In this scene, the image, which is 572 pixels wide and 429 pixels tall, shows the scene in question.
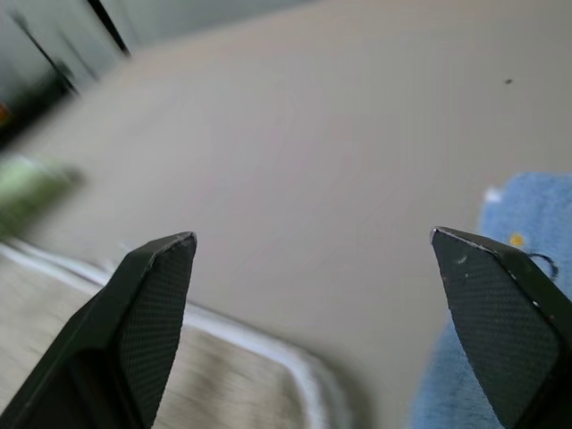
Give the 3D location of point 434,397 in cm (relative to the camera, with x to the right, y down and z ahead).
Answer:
(5.9, 7.1, 13.6)

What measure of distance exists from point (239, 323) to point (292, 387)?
0.172ft

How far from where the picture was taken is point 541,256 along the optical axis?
14.6 centimetres

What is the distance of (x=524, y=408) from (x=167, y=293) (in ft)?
0.244

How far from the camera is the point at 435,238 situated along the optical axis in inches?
3.96

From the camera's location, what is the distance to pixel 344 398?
0.506 ft

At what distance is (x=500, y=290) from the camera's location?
0.071 m

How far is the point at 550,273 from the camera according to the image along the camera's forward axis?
0.140 m

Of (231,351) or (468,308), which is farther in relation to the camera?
(231,351)

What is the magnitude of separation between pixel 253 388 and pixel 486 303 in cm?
12.9

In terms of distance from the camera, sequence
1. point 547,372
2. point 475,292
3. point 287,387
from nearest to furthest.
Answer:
1. point 547,372
2. point 475,292
3. point 287,387

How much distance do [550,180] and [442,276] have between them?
0.116 metres

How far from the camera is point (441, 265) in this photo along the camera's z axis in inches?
3.87

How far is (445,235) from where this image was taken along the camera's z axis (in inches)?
3.74

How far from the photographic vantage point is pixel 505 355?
0.070m

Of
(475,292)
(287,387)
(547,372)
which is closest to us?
(547,372)

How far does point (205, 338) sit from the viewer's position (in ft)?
0.669

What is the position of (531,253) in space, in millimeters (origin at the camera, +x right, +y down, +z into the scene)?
(106, 17, 148)

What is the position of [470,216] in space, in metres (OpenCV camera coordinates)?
(0.105, 0.002, 0.195)

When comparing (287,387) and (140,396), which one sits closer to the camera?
(140,396)

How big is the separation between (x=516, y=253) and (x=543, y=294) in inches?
0.46

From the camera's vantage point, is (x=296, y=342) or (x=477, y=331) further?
(x=296, y=342)
